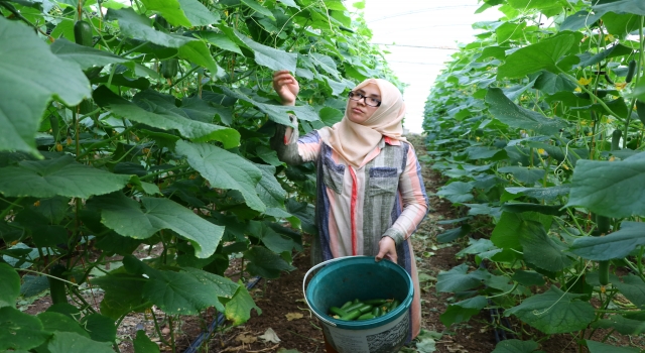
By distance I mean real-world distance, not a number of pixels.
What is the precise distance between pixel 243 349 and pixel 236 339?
11 centimetres

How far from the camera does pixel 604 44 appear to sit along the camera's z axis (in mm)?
2139

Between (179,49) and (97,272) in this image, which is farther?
(97,272)

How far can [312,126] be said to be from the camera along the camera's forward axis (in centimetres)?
293

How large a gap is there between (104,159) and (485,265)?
3.18m

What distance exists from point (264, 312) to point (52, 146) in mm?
1802

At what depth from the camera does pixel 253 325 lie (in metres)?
2.90

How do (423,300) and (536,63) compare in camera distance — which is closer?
(536,63)

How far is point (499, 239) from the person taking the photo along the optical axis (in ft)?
6.69

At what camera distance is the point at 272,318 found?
3.01 meters

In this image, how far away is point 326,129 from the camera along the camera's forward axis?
8.43 feet

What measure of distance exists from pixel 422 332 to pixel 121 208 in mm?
2226

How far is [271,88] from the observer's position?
284 cm

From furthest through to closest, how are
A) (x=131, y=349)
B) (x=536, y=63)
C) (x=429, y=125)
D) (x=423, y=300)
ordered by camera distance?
(x=429, y=125), (x=423, y=300), (x=131, y=349), (x=536, y=63)

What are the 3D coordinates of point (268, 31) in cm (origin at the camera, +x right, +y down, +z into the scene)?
(-24, -64, 230)

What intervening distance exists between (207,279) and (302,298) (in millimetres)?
1919

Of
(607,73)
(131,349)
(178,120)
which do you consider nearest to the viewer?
(178,120)

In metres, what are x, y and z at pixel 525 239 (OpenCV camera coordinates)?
(0.74, 0.23, 1.87)

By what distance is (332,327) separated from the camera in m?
1.94

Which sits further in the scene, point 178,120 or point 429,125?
point 429,125

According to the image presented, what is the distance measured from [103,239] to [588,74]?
2440 millimetres

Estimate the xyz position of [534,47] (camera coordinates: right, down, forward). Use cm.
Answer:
(67, -40, 163)

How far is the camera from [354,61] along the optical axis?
3629 millimetres
